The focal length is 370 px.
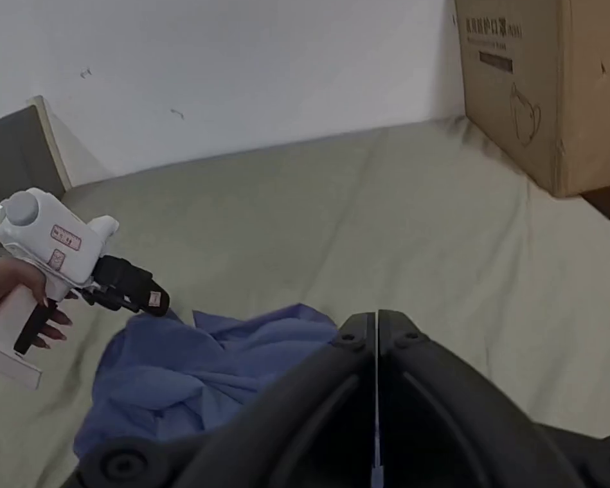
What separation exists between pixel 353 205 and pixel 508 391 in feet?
1.474

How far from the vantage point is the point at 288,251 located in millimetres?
595

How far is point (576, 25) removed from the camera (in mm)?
363

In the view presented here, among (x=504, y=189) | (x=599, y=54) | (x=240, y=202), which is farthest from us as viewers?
(x=240, y=202)

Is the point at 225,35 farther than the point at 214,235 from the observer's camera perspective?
Yes

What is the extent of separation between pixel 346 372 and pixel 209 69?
3.778 feet

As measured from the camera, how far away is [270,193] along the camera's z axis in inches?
31.71

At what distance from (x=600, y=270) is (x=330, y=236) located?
0.411 m

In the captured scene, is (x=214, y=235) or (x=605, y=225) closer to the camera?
(x=605, y=225)

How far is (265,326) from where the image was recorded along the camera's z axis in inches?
16.44

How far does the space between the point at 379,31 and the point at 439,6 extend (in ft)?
0.662

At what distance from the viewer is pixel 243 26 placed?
95.4cm

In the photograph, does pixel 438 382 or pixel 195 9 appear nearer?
pixel 438 382

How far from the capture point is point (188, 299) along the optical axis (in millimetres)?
538

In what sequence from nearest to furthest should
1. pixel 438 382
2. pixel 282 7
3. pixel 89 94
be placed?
1. pixel 438 382
2. pixel 282 7
3. pixel 89 94

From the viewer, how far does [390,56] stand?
95.8cm

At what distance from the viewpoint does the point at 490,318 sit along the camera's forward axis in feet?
1.235

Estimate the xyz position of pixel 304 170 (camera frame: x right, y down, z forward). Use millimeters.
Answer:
(-3, -181, 889)

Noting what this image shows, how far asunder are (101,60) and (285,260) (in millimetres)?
1050

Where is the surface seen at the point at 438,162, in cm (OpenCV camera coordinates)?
(29.7, -17.8, 76.1)

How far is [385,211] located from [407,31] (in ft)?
2.111

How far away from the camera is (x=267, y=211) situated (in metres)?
0.733

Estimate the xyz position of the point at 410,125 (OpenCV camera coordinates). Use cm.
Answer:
(31.8, -35.9, 103.4)
